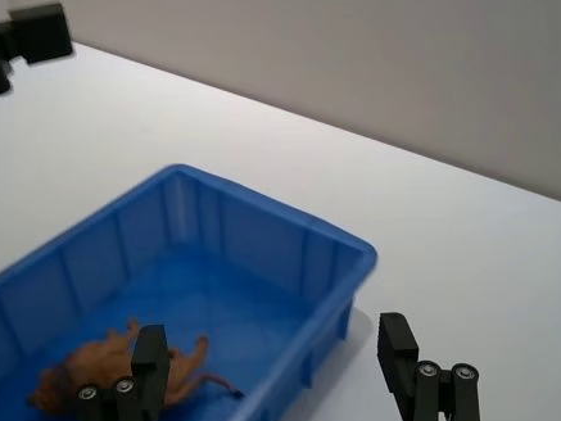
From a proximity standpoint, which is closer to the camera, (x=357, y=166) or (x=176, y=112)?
(x=357, y=166)

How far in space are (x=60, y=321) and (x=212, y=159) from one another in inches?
9.79

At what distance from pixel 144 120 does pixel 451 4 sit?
1.156 ft

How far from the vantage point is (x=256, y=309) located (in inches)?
14.63

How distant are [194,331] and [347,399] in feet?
0.369

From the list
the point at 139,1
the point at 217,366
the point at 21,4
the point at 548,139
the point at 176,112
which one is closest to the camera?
the point at 217,366

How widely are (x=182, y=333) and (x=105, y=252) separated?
0.079m

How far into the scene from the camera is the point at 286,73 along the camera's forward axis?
60.9 centimetres

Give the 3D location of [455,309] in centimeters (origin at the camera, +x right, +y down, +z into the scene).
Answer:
(13.0, 7.4, 38.4)

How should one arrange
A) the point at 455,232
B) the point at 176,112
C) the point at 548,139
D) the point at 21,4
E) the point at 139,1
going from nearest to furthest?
the point at 455,232
the point at 548,139
the point at 176,112
the point at 139,1
the point at 21,4

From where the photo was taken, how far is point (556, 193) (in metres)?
0.506

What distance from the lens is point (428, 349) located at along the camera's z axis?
0.355m

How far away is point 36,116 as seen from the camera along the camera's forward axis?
0.595 metres

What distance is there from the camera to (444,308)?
0.385 meters

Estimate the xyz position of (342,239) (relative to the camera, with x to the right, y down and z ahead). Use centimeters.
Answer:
(4.0, 1.9, 33.3)

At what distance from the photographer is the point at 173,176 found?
38.8 cm

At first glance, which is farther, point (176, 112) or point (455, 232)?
point (176, 112)

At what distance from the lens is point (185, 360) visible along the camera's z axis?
30.4 centimetres

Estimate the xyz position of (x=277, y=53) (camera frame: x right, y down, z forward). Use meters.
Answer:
(-0.003, -0.188, 0.601)

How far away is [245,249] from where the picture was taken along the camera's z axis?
0.390 m

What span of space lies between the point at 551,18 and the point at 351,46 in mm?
191

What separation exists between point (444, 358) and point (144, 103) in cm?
46.0
